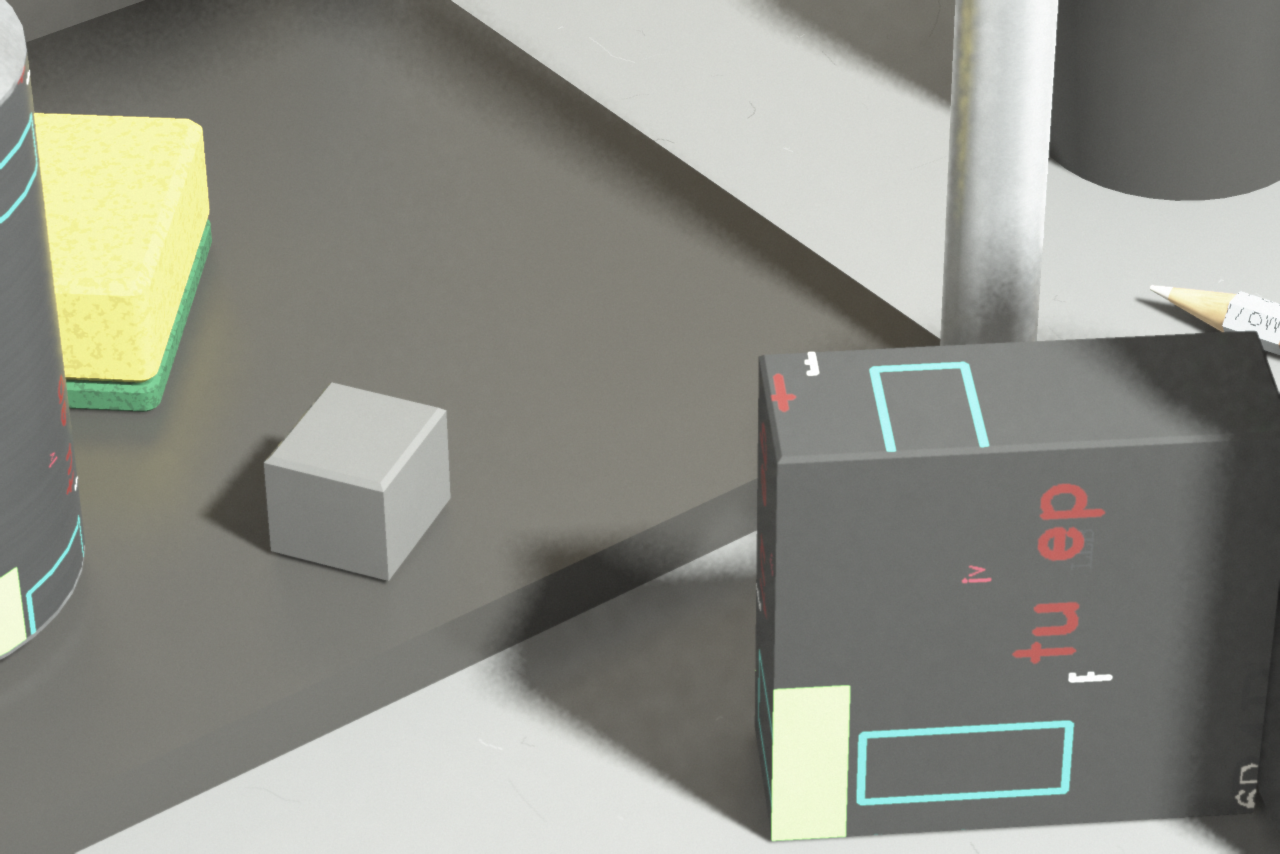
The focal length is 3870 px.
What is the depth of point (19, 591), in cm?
65.4
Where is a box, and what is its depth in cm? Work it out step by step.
Location: (1014, 582)
Edges: (1006, 343), (1030, 825)
Apparent size = sqrt((1030 - 1006)**2 + (825 - 343)**2) = 483 px
Physical size ~ 8.3 cm
Distance from the camera = focal length * physical size / apparent size = 3870 * 8.3 / 483 = 66.5 cm
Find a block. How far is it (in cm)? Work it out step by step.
Location: (358, 481)
Edges: (335, 567), (378, 394)
Apparent size = sqrt((378 - 335)**2 + (567 - 394)**2) = 178 px
Physical size ~ 3.2 cm
Distance from the camera = focal length * physical size / apparent size = 3870 * 3.2 / 178 = 69.6 cm
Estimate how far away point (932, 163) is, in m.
0.81
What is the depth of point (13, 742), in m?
0.65
